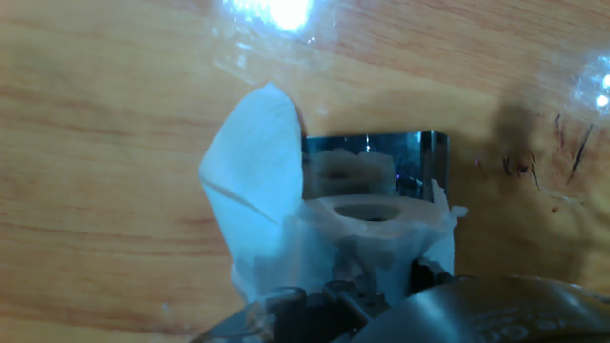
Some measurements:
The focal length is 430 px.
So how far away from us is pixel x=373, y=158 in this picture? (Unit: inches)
Roughly 11.5 in from the viewpoint.
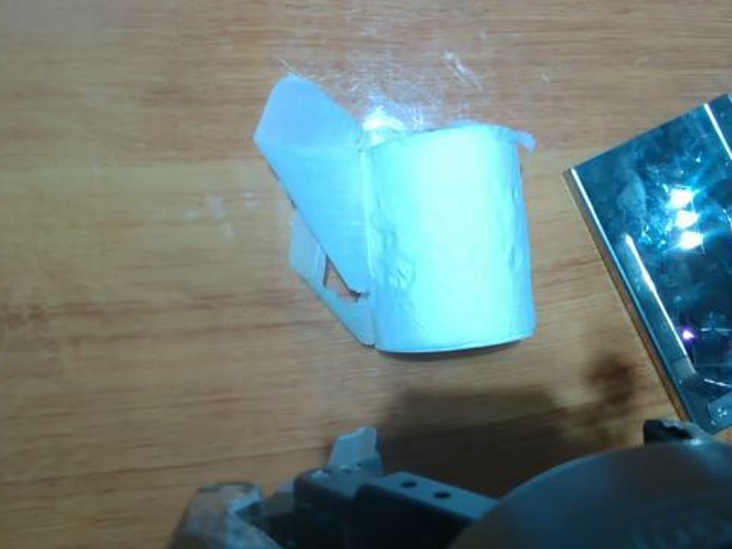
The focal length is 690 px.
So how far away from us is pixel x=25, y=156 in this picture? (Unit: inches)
Roughly 17.0 in from the viewpoint.
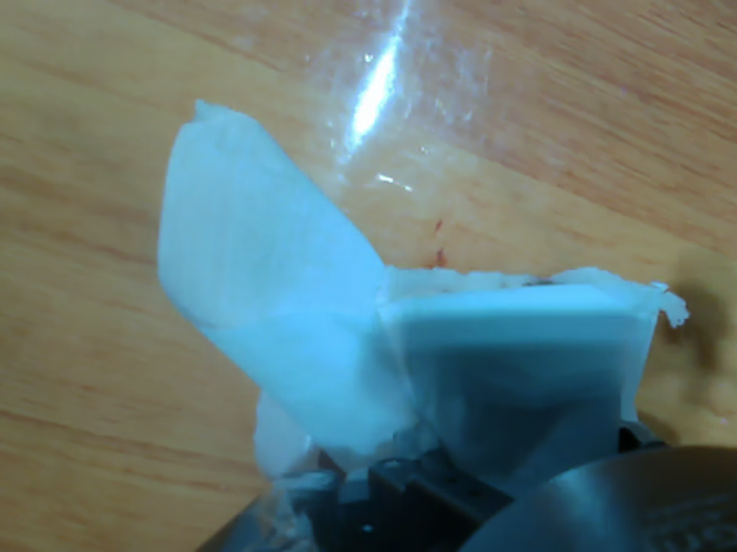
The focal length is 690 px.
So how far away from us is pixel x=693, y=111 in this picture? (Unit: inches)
Roughly 10.8 in from the viewpoint.
